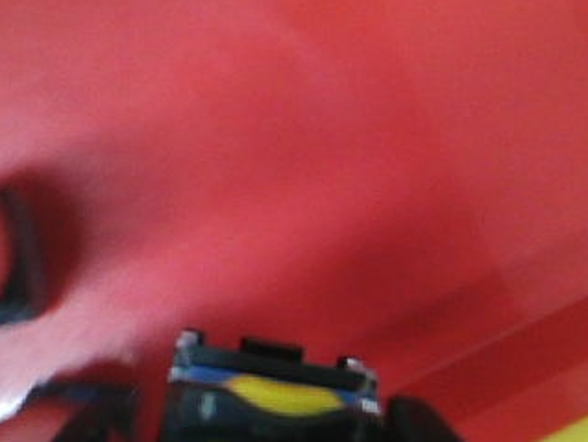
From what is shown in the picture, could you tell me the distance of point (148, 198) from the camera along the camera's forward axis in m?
0.276

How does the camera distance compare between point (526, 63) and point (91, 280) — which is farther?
point (526, 63)

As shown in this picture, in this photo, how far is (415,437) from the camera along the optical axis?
0.102 metres

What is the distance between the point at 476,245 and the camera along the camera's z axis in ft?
0.939

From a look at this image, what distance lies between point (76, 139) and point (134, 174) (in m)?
0.020

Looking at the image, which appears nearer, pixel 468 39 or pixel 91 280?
pixel 91 280

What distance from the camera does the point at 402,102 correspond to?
0.288 metres

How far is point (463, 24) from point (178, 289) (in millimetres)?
123

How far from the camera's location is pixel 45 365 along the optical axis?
0.875 feet

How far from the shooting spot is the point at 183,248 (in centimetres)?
27.6

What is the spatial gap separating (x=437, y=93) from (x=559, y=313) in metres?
0.077

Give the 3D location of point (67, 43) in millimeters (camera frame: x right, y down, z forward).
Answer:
(-70, -55, 278)

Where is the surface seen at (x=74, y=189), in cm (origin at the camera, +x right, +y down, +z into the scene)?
(-6.7, -1.0, 27.4)

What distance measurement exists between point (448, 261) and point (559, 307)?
3.7 cm

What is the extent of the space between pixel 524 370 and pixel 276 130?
0.334ft

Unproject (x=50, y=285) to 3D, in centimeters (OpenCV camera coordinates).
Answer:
(-7.3, 1.9, 27.0)

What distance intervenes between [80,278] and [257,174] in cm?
6.3

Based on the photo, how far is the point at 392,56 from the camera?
290 millimetres

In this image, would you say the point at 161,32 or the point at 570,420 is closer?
the point at 570,420

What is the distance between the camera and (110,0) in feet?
0.921

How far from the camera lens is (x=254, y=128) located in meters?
0.282
